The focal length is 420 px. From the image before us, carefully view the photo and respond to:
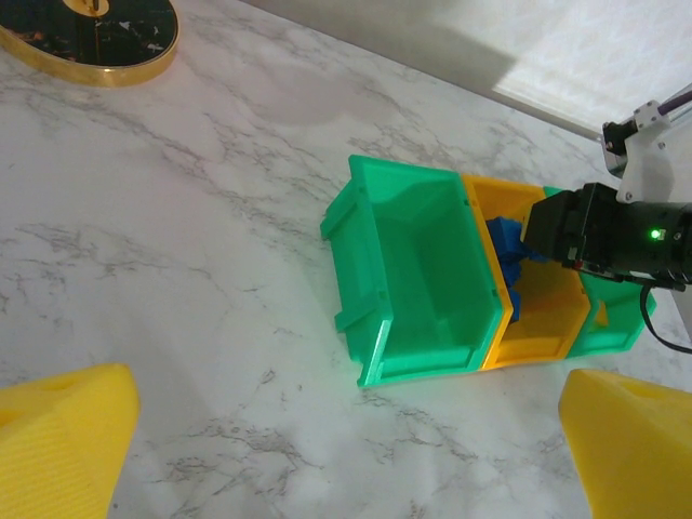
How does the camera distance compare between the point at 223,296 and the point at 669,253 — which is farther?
the point at 223,296

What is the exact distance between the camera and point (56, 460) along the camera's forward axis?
0.071m

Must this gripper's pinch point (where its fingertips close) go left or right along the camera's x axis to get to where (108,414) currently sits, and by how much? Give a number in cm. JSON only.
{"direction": "left", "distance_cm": 4.9}

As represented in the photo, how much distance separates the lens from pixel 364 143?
0.481 meters

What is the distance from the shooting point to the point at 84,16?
36.0 cm

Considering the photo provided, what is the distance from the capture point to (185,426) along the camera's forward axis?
28.5 cm

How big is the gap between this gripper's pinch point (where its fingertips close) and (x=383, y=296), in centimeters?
21.2

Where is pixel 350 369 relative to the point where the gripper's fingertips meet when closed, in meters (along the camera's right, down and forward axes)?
(0.004, 0.064, 0.262)

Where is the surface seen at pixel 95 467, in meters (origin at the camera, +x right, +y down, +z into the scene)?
(-0.049, 0.041, 0.082)

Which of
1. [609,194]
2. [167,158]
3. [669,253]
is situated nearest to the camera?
[669,253]

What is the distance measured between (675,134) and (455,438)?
30.0 centimetres

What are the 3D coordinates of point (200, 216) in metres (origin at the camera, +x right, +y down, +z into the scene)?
(-0.120, -0.034, 0.353)

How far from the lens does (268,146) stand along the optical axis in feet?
1.367

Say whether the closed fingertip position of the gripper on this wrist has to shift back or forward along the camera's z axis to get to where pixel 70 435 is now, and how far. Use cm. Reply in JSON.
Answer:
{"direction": "back", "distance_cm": 2.0}

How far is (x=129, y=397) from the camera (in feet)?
0.307

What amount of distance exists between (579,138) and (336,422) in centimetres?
66.4

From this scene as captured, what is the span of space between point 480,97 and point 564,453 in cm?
49.1

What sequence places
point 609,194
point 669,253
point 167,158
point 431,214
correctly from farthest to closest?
1. point 431,214
2. point 167,158
3. point 609,194
4. point 669,253

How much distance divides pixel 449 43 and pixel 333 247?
38.6cm

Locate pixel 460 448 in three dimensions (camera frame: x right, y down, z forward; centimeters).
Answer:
(10.2, 16.8, 37.1)

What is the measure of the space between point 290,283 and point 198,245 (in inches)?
3.22

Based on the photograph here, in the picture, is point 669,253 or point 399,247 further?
point 399,247

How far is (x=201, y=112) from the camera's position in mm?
398

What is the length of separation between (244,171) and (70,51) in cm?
16.6

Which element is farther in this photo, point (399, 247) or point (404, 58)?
point (404, 58)

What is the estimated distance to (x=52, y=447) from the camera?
0.231 feet

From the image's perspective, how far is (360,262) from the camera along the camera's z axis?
34.7 cm
